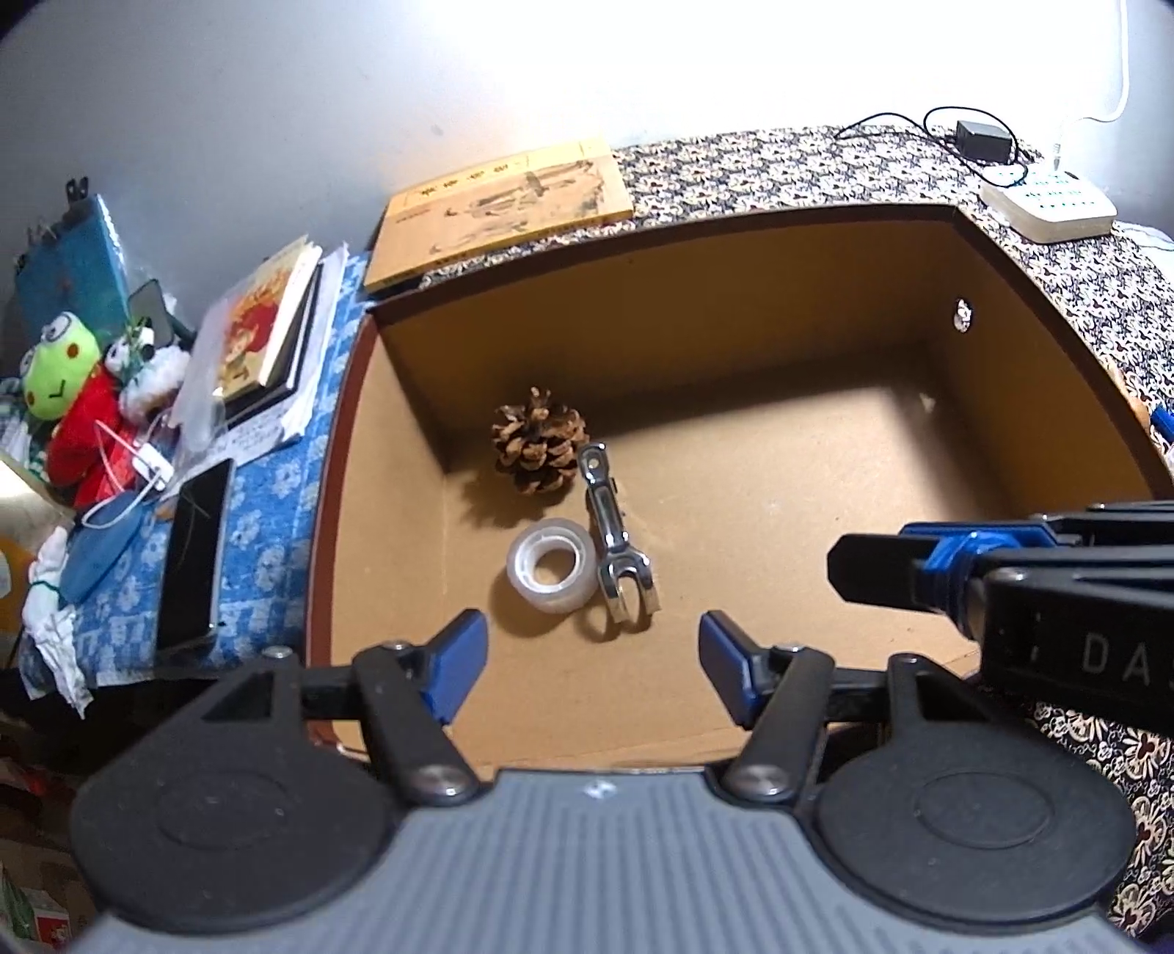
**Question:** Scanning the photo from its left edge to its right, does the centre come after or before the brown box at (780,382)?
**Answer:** before

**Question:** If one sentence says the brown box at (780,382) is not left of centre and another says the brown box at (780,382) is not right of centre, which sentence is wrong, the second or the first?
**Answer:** the second

